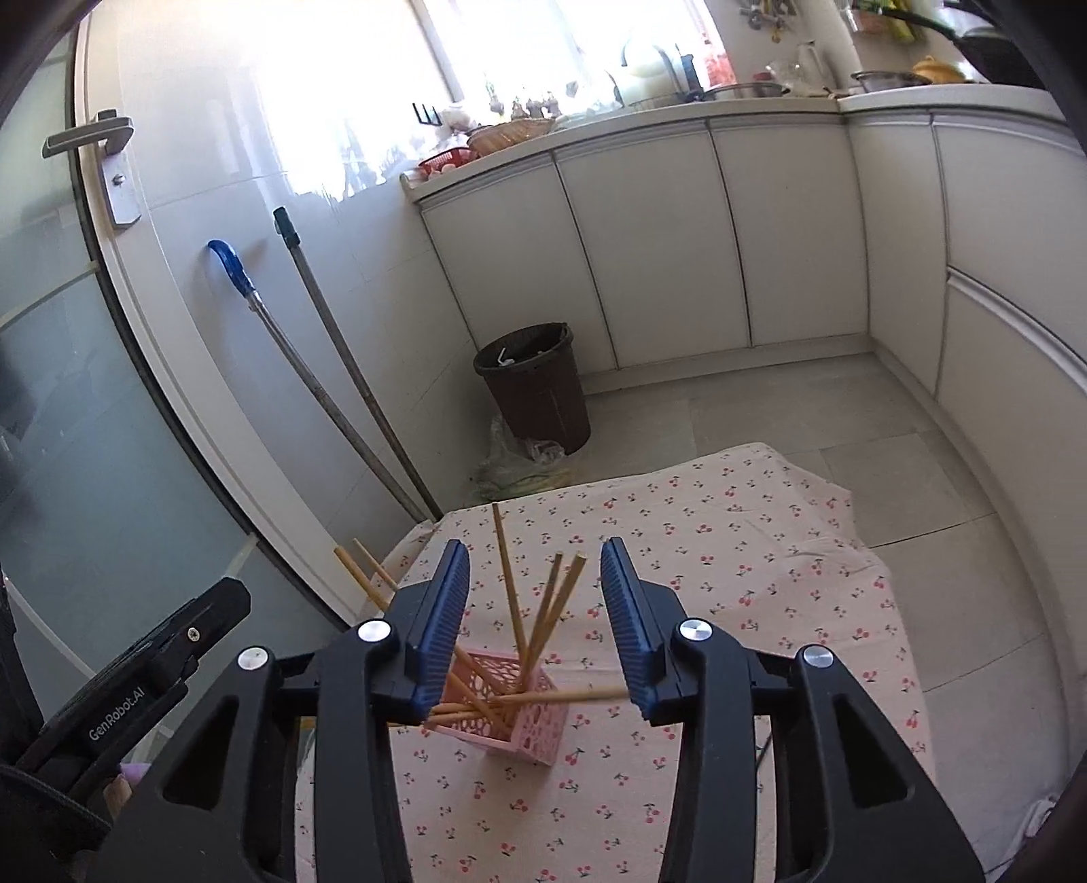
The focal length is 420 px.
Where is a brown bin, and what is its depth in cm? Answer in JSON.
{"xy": [537, 394], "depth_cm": 98.0}
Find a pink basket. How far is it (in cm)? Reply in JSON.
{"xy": [537, 725], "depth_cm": 26.7}
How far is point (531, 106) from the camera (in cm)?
120.1
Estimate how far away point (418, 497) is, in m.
0.849
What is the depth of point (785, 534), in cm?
38.4
